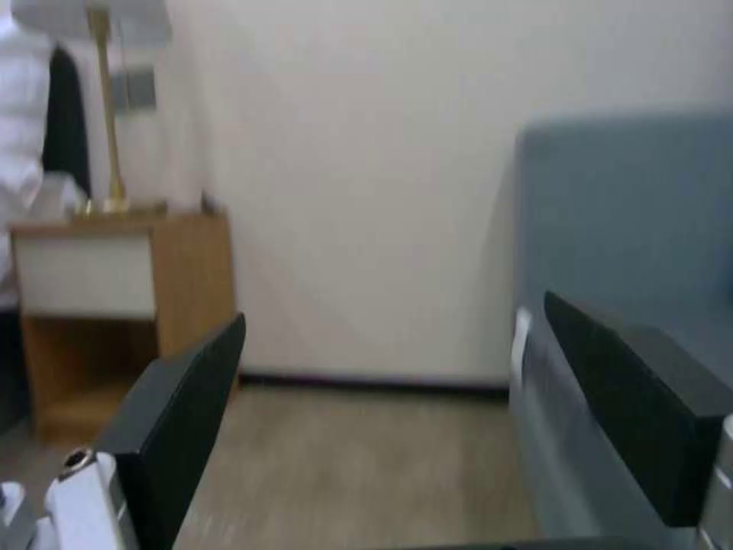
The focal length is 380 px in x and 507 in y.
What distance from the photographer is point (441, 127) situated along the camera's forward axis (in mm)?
994

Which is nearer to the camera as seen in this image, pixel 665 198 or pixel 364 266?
pixel 665 198

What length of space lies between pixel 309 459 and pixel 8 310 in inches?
32.33

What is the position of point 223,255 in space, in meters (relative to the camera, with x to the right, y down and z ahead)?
(-0.418, -0.035, 1.102)

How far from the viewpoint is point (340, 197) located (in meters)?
1.07

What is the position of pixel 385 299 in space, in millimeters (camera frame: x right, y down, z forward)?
(57, 60, 1092)

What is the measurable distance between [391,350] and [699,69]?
2.994 ft

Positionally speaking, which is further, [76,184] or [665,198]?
[76,184]

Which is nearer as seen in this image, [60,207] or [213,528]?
[213,528]

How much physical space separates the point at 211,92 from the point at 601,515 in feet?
3.80

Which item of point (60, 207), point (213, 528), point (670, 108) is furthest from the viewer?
point (60, 207)

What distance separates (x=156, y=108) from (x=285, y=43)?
43.8cm

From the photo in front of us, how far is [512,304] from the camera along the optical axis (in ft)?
3.13

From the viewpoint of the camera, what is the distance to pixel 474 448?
2.995 feet

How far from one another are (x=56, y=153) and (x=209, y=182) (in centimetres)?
46.1

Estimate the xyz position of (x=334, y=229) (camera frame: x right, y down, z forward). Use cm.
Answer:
(-9.0, -9.0, 109.0)

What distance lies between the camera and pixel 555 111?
937 millimetres

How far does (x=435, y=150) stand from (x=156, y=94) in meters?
0.85

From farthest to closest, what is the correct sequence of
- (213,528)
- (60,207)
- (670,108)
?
(60,207) > (670,108) > (213,528)

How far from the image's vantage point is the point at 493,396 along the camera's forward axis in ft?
3.55

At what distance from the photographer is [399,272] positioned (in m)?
1.07

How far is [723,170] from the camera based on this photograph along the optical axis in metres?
0.73

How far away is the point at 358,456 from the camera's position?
90.1 centimetres
